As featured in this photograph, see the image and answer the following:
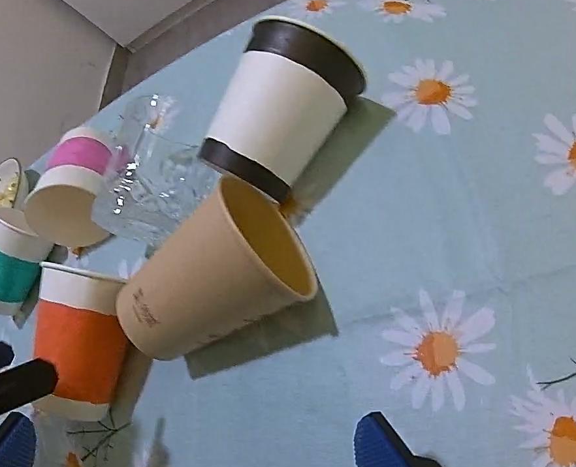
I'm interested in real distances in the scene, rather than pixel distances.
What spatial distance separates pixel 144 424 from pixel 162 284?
0.342 ft

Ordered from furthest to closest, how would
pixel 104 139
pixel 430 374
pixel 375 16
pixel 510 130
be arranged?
1. pixel 104 139
2. pixel 375 16
3. pixel 510 130
4. pixel 430 374

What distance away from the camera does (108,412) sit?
0.23m

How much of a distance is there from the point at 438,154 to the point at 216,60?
22.6 cm

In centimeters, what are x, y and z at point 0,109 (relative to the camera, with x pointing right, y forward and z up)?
(-73.6, 84.8, 38.1)

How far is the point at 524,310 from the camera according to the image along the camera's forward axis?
15.6cm

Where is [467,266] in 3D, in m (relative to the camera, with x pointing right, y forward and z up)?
(0.085, 0.176, -0.012)

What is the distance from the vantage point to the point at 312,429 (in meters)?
0.17

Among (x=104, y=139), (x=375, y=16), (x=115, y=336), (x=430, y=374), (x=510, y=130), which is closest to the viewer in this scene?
(x=430, y=374)

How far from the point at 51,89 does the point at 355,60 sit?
1.19m

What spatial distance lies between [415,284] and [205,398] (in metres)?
0.13

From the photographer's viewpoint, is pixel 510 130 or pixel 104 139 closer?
pixel 510 130

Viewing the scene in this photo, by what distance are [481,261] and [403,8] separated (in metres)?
0.21

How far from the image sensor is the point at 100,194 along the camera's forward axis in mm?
233

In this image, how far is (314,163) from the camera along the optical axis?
0.24 metres

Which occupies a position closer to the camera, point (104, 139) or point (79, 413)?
point (79, 413)

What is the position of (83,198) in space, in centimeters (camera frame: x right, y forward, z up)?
(-14.8, 26.9, 3.0)

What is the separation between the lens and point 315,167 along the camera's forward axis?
240 mm

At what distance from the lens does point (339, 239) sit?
0.21 meters

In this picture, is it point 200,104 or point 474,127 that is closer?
point 474,127

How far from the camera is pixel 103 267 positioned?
0.29m

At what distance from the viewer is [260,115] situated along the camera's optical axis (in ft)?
0.65

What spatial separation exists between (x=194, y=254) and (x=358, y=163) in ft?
0.37
